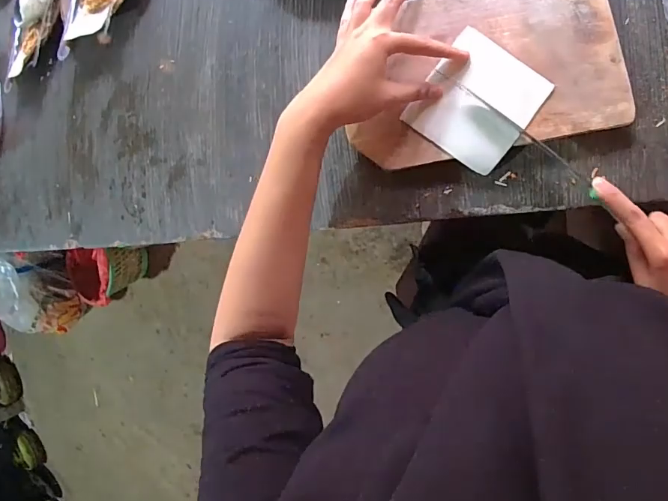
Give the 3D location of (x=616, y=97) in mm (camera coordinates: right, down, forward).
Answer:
(246, -138, 337)

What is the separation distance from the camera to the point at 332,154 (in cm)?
44.4

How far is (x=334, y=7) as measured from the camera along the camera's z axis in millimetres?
426

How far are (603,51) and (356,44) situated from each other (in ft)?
0.732

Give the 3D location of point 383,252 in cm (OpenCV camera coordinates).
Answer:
(15.0, 0.6, 139.6)

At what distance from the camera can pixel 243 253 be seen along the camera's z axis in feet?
1.239

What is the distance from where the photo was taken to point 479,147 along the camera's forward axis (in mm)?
383

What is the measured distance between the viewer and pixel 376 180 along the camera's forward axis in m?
0.431

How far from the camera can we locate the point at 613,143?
358mm

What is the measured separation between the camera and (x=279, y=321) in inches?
15.28

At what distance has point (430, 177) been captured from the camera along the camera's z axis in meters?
0.411

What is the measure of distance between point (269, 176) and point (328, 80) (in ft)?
0.288

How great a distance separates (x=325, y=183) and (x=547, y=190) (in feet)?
0.700

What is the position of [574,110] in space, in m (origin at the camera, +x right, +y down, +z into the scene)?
(0.206, -0.124, 0.349)

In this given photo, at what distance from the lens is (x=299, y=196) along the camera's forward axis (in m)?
0.363
